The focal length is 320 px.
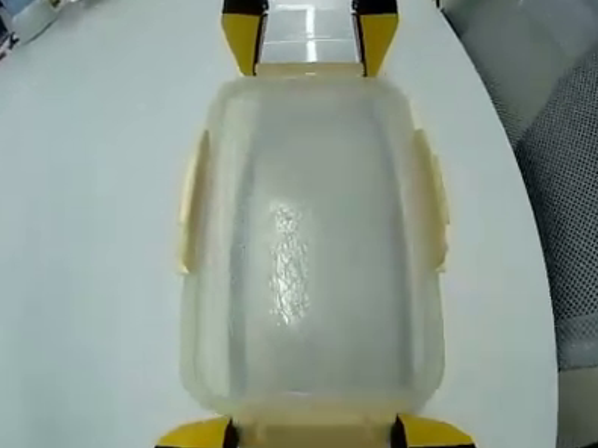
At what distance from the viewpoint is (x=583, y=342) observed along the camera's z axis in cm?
15.2

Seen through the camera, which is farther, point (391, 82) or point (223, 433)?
point (391, 82)

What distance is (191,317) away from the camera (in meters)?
0.19

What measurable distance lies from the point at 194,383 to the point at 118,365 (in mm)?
66

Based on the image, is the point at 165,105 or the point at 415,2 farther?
the point at 415,2

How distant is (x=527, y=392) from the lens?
15.5 cm

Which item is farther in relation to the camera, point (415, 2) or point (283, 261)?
point (415, 2)

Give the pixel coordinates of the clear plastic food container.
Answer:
(308, 252)

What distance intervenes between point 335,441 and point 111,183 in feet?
0.86

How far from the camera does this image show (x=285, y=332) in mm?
170

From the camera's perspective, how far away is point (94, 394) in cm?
18.0

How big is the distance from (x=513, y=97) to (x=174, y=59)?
1.219 feet

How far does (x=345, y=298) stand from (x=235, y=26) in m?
0.17

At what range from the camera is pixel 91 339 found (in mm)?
196

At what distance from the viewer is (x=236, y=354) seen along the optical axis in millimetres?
169

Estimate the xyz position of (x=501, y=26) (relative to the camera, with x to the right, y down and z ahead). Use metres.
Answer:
(0.227, -0.248, 0.270)

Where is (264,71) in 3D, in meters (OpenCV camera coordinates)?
(-0.022, -0.092, 0.178)

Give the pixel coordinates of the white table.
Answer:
(49, 252)

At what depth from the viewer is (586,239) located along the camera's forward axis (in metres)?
0.17
